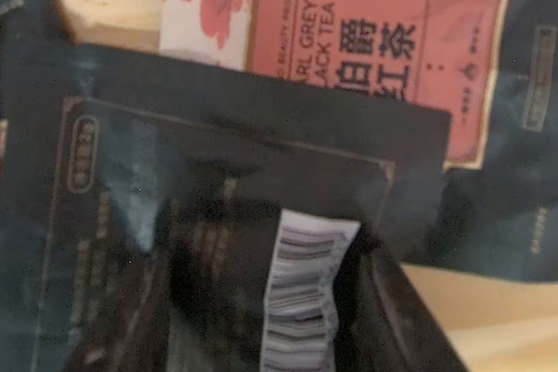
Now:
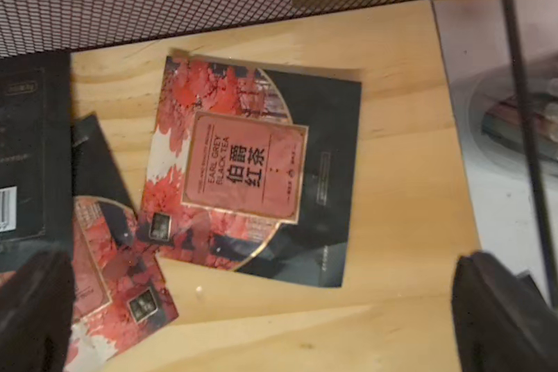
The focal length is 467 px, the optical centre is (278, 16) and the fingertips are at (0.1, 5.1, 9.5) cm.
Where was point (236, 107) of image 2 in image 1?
out of view
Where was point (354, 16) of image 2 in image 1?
out of view
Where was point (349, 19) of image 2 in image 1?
out of view
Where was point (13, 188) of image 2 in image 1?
out of view
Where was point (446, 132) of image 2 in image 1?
out of view
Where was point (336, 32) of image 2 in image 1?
out of view
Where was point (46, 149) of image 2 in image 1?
out of view
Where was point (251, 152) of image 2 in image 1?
[387, 33]
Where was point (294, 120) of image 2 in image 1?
out of view
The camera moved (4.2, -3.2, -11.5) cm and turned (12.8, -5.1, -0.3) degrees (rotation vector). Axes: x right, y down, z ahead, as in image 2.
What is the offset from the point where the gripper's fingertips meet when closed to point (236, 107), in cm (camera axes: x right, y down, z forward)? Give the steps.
Match in image 1: out of view, so can't triangulate
Depth by eye ≈ 21.2 cm
Right of the camera ≈ -1.9 cm
Down from the camera ≈ 3.9 cm
Offset = (right, down, depth) - fingertips = (-1.9, 3.9, 21.2) - (0.1, 5.1, 9.5) = (-2.0, -1.2, 11.7) cm
Between the fingers? no
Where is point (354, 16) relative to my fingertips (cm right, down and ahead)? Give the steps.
Match in image 1: out of view, so can't triangulate
Depth by eye ≈ 21.8 cm
Right of the camera = (x - centre x) × depth / focal length = (354 - 278) × 21.8 / 467 = 3.5 cm
Down from the camera = (y - centre y) × depth / focal length = (16 - 16) × 21.8 / 467 = 0.0 cm
Offset = (right, down, depth) - fingertips = (3.5, 0.0, 21.8) - (0.1, 5.1, 9.5) = (3.4, -5.1, 12.3) cm
Between the fingers? no
